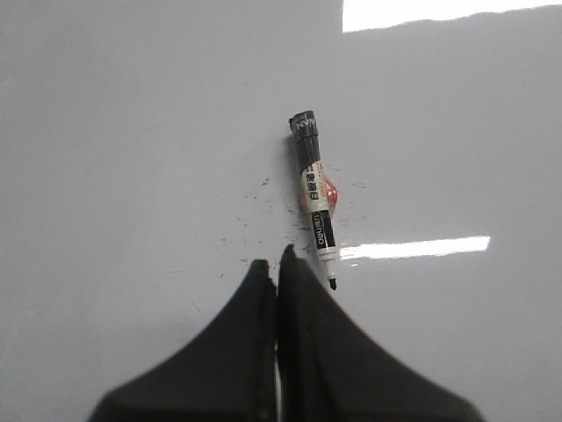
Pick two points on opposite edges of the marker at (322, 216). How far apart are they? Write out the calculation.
True span ≈ 13.6 cm
Edges: (306, 112), (333, 288)
Apparent span = √((333 − 306)² + (288 − 112)²) = 178 px
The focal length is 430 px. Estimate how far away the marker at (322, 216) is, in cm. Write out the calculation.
Depth = focal length × true span ÷ apparent span = 430 × 13.6 ÷ 178 = 32.9 cm
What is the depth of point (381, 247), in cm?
33.9
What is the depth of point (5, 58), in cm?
39.2
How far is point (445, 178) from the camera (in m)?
0.347
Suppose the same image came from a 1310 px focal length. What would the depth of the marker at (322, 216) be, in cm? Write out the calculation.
Depth = focal length × true span ÷ apparent span = 1310 × 13.6 ÷ 178 = 100.1 cm
